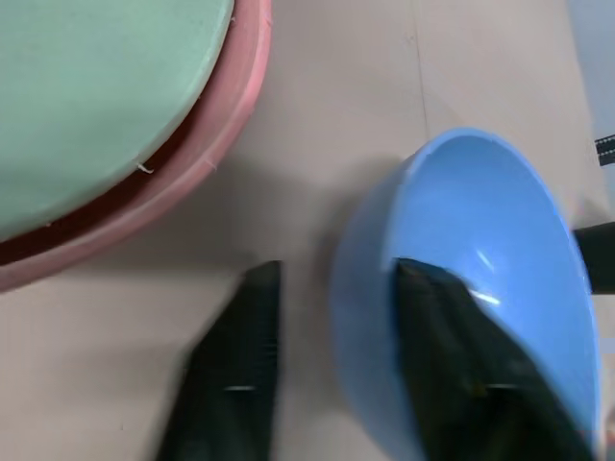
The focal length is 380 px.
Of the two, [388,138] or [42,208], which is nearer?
[42,208]

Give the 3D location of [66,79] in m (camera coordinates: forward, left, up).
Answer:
(0.085, 0.053, 0.034)

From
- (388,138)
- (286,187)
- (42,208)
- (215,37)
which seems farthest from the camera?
(388,138)

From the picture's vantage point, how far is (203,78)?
96 millimetres

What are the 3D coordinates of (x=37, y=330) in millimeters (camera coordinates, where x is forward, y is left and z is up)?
(92, 65, -25)

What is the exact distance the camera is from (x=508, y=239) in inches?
7.30

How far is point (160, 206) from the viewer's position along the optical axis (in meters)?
0.077

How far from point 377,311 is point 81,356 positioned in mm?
76

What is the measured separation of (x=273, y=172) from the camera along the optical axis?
141 mm

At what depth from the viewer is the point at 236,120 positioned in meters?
0.090

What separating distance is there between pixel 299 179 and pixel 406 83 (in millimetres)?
113

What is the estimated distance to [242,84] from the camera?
94 mm

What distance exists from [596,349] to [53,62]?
0.764 feet

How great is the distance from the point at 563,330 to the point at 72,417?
0.205m

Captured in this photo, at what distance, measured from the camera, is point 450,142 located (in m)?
0.131

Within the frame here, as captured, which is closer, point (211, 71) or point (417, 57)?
point (211, 71)

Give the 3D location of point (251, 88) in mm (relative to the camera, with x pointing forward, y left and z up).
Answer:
(94, 13, 35)

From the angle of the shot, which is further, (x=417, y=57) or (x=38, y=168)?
(x=417, y=57)

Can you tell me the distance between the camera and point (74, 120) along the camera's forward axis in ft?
0.271

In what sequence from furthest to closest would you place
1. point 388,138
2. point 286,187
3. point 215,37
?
1. point 388,138
2. point 286,187
3. point 215,37

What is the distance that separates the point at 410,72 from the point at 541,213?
108mm

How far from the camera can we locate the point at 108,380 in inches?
3.87

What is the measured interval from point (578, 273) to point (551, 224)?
28mm
